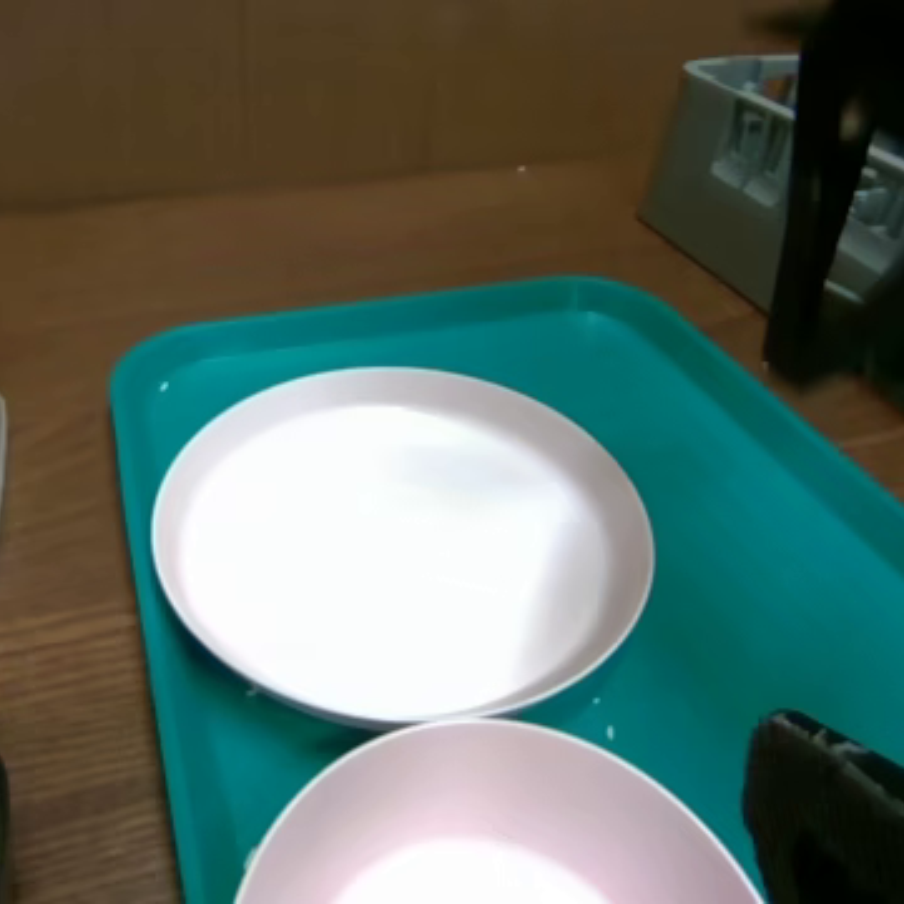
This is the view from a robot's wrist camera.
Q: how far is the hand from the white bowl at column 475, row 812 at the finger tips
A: 13.7 centimeters.
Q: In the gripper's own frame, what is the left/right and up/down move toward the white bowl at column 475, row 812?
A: 3.2 centimeters to the right / 10.7 centimeters down.
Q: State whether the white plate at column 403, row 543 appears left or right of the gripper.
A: Right.
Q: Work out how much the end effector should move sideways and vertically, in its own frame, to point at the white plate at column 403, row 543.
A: 1.8 centimeters to the right / 9.9 centimeters down.
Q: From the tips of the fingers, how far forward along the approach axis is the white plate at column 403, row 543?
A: 20.0 centimeters.
